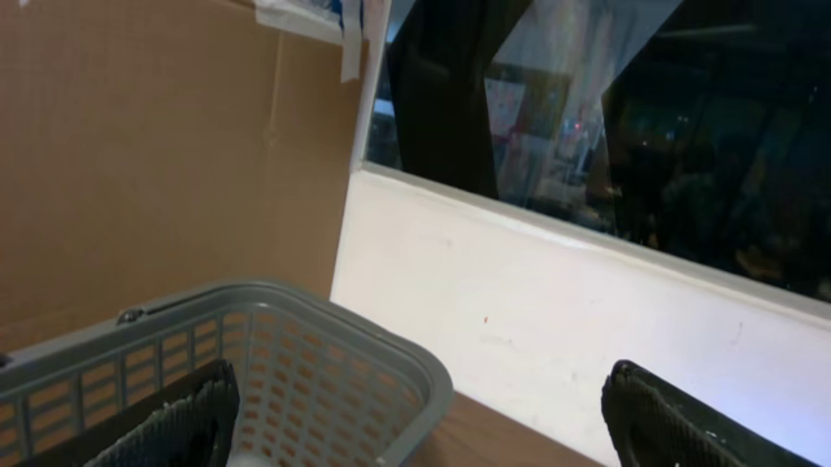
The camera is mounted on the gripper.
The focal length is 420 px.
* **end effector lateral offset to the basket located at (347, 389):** left 3.2 inches
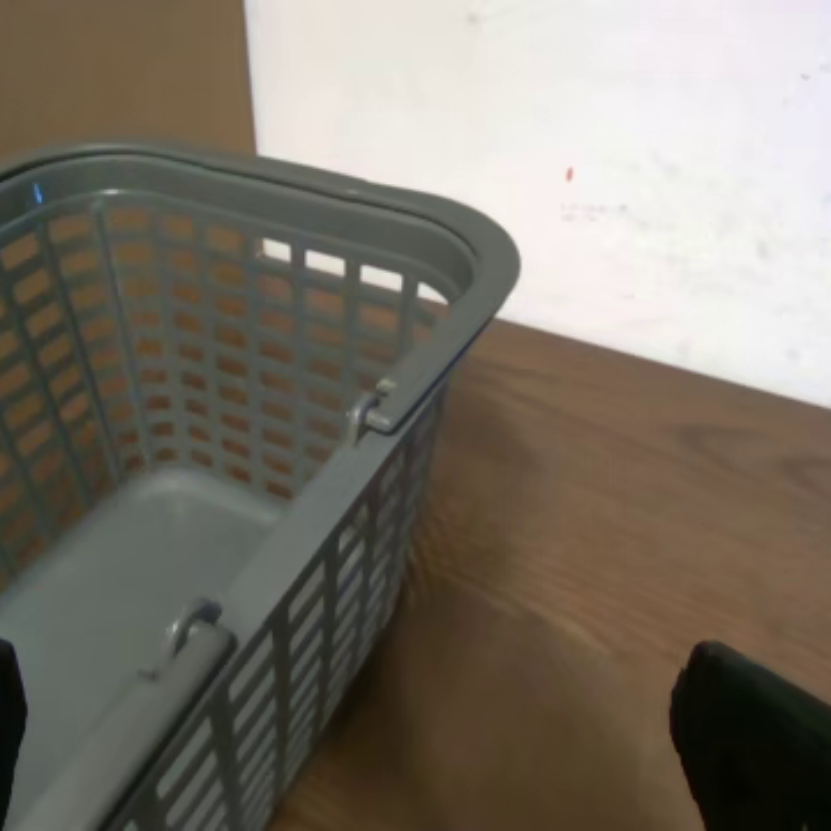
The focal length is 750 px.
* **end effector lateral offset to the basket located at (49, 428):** left 7.5 inches
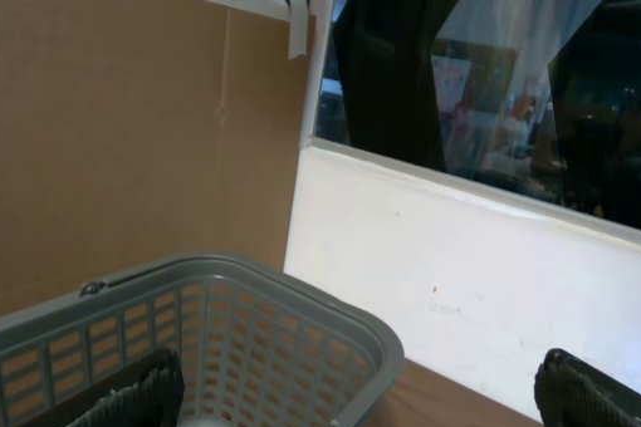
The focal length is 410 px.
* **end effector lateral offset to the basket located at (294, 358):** left 2.9 inches
